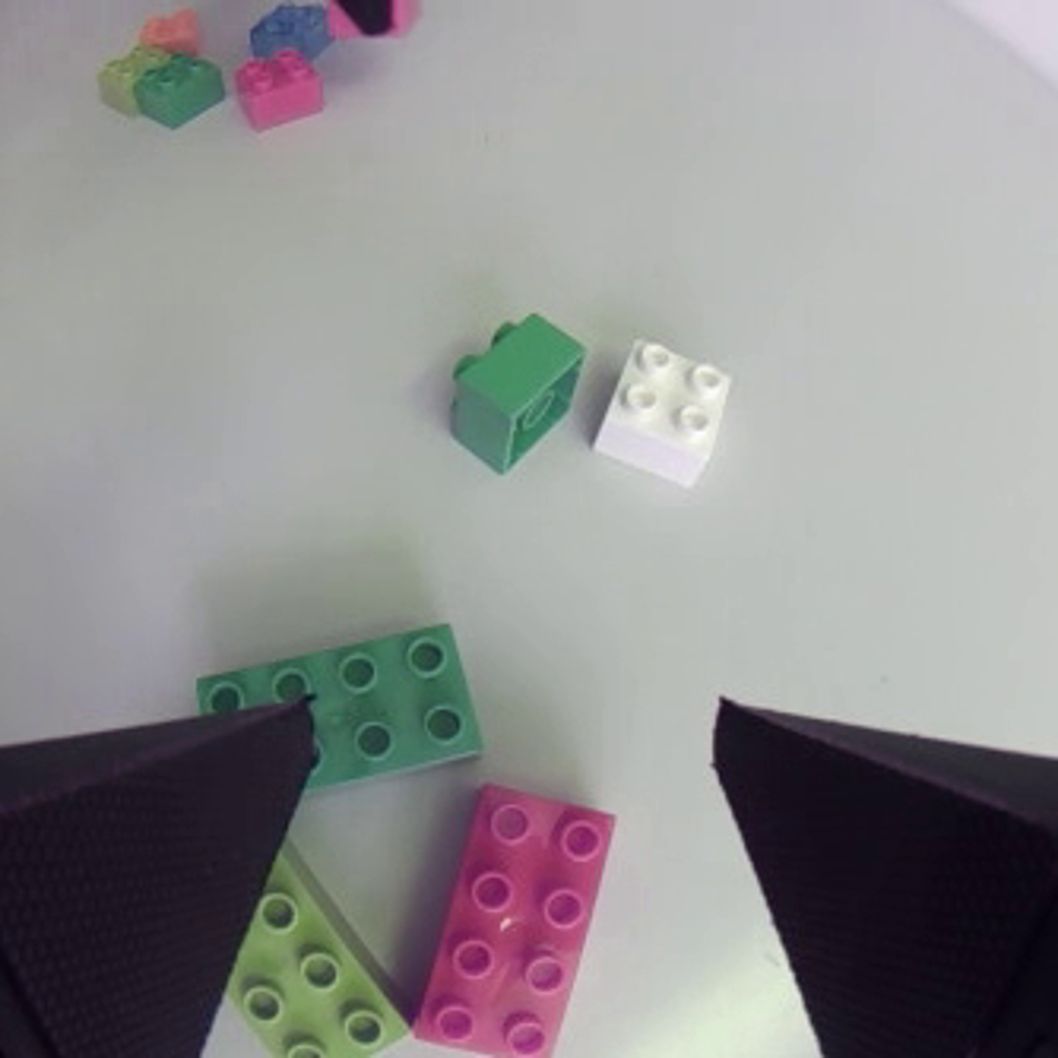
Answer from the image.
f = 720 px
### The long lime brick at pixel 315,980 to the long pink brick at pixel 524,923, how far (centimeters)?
4.8 centimeters.

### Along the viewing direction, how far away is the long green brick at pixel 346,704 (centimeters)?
15.7 centimeters.

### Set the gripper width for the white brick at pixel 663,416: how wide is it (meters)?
0.032 meters.

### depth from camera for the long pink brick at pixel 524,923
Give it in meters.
0.142 meters.

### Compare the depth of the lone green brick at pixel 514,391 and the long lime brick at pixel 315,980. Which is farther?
The lone green brick.

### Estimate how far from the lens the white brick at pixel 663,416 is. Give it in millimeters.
197 millimeters.

